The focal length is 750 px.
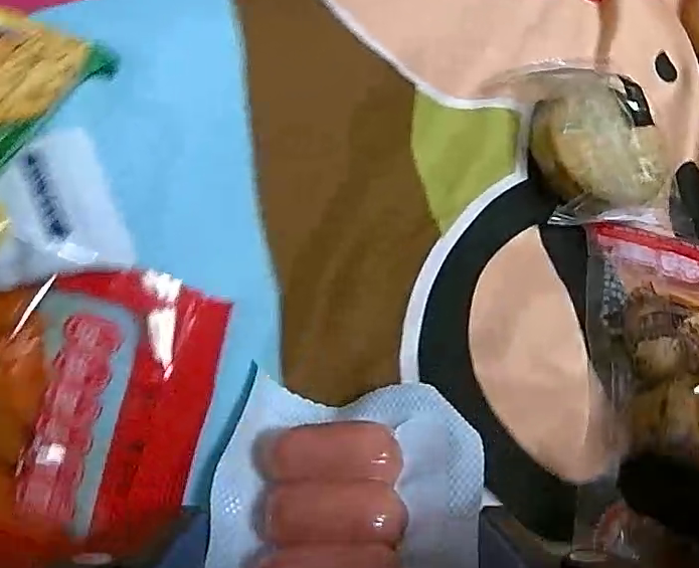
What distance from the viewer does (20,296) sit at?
16.6 cm

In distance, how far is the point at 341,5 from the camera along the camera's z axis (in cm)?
23.0

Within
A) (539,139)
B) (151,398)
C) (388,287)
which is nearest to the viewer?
(151,398)

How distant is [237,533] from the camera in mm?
157

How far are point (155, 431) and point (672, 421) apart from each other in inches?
5.31

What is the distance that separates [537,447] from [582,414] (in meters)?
0.021

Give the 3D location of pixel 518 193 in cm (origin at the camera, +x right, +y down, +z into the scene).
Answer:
(5.7, -3.1, 24.8)

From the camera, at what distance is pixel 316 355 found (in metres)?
0.193

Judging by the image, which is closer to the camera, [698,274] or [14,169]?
[14,169]

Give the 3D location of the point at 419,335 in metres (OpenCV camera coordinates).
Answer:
(0.019, 0.014, 0.203)

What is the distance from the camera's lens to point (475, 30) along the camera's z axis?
25.6 cm

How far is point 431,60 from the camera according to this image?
24.7cm

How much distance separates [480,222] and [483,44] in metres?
0.072

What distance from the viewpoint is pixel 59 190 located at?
16.7 centimetres

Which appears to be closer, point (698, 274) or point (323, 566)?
point (323, 566)

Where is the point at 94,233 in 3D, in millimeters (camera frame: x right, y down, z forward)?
(-60, -12, 168)

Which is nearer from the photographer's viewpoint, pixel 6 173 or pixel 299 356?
pixel 6 173

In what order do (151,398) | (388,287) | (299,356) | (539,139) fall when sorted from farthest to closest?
(539,139) > (388,287) > (299,356) > (151,398)

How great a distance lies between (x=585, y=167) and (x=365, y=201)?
0.261ft

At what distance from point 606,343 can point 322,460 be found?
3.94 inches

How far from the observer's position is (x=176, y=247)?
0.188 metres

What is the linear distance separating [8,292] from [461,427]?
0.113 m

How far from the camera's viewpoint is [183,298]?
0.603ft
